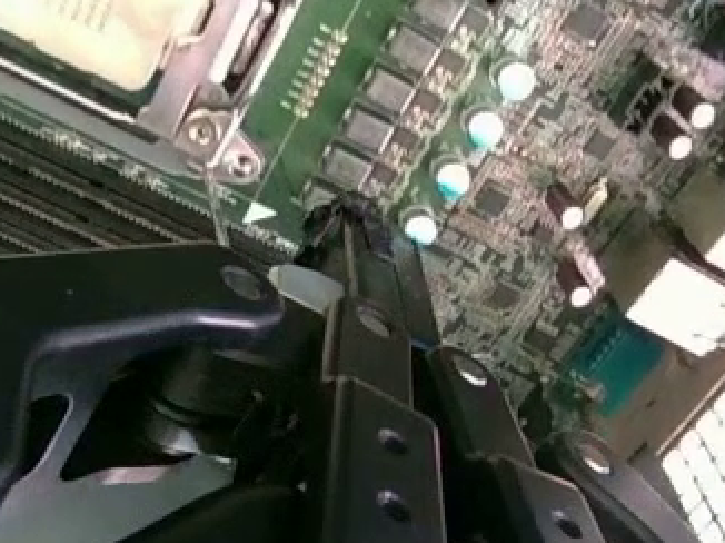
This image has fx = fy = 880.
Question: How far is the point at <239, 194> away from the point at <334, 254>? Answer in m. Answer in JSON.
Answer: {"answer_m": 0.070}

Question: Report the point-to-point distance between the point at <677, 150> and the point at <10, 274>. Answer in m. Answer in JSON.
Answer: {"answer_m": 0.160}

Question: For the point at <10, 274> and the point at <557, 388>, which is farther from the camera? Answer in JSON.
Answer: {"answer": "point at <557, 388>"}

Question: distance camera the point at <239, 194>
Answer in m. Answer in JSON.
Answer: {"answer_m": 0.221}

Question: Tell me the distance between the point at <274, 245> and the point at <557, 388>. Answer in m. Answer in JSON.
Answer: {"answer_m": 0.089}

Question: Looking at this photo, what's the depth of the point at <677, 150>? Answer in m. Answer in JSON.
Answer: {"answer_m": 0.207}

